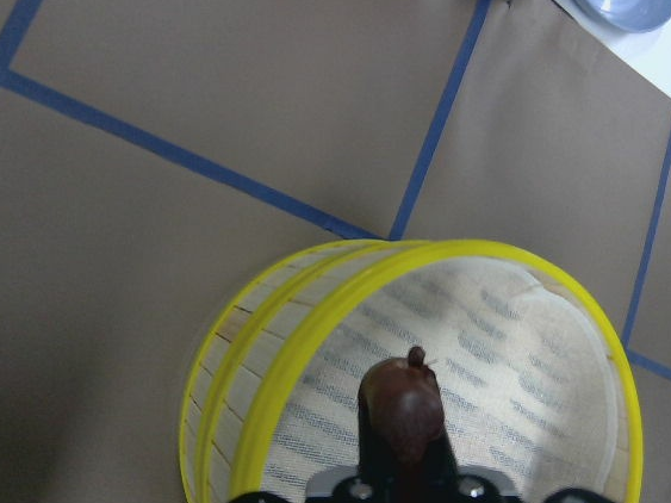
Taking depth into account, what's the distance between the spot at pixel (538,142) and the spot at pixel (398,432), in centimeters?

34.6 centimeters.

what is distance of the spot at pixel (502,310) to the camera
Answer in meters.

0.295 meters.

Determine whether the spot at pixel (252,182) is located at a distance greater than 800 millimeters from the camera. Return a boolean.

False

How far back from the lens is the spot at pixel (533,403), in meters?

0.305 meters.

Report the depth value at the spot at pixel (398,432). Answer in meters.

0.136 meters.

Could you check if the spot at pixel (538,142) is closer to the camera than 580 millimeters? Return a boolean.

True

